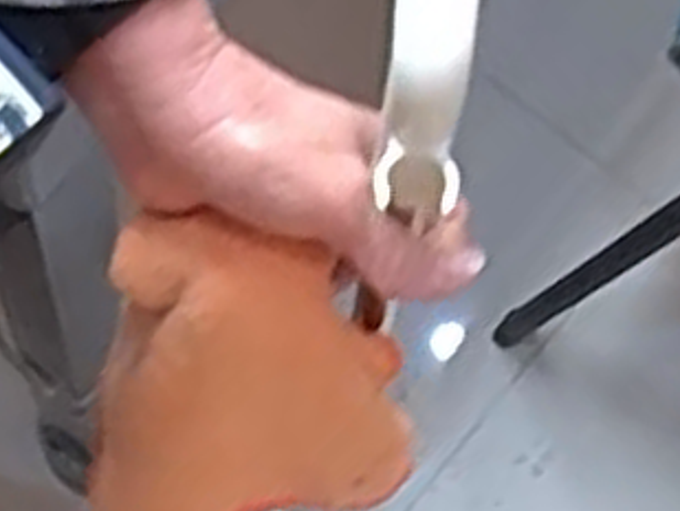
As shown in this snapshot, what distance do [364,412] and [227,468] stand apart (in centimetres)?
5.7

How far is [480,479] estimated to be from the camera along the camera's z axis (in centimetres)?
137.5

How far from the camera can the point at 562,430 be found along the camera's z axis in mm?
1395

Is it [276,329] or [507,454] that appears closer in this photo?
[276,329]

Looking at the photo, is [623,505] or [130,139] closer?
[130,139]

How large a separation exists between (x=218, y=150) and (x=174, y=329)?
8.6 centimetres

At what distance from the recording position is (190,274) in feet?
1.748

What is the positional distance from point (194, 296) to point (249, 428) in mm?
65

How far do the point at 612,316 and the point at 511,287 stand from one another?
0.109 metres

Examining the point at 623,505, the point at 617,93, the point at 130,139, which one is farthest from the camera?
the point at 617,93

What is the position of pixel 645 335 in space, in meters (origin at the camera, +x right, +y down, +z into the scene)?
(0.273, 0.073, 1.423)

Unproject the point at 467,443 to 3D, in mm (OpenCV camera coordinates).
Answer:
(114, 168, 1390)

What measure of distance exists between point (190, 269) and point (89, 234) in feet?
1.409

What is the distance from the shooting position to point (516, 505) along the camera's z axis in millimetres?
1368

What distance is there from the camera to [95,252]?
960mm

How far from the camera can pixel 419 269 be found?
0.516m

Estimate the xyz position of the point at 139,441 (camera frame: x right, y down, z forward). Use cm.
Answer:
(-8.0, 7.5, 61.6)

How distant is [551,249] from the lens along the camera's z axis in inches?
59.39

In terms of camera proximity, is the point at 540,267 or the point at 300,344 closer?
the point at 300,344

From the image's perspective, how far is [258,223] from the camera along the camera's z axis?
505 millimetres

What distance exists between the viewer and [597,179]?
1505mm

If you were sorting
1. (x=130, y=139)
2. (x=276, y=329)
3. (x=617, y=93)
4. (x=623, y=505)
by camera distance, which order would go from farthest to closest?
(x=617, y=93), (x=623, y=505), (x=276, y=329), (x=130, y=139)

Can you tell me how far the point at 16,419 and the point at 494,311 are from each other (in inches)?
18.43
